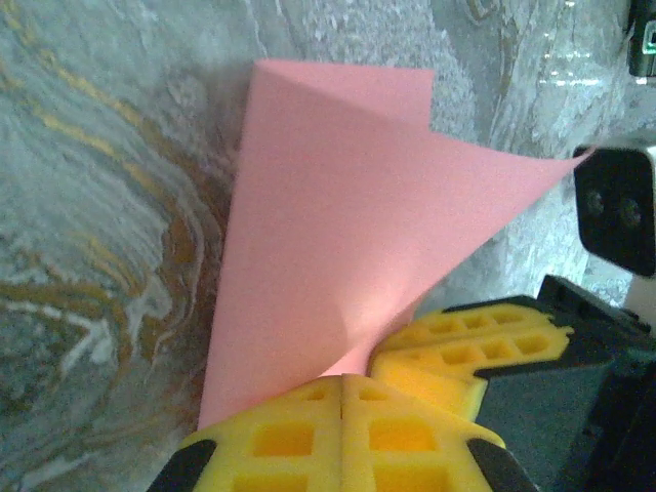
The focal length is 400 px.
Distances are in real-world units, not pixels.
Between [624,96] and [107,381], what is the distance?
1.691 feet

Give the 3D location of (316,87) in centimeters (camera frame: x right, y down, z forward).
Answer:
(-0.4, -3.6, 9.2)

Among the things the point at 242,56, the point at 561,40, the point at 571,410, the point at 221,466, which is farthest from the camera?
the point at 561,40

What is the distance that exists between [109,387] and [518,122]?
0.20 m

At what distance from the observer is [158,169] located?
0.230 feet

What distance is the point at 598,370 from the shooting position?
113 millimetres

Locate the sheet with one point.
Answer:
(328,214)

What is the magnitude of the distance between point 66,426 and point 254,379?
40mm

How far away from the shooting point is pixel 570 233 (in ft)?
1.23

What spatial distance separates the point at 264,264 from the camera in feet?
0.31

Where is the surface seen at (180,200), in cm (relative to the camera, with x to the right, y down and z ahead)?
(-2.8, -0.9, 7.5)

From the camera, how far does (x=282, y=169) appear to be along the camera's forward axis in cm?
9.0

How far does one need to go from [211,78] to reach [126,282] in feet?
0.13

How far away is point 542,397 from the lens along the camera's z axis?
4.53 inches

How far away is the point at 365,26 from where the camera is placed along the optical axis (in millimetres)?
100

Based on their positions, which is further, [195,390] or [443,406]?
[443,406]

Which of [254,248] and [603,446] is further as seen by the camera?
[603,446]

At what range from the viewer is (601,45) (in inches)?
11.20
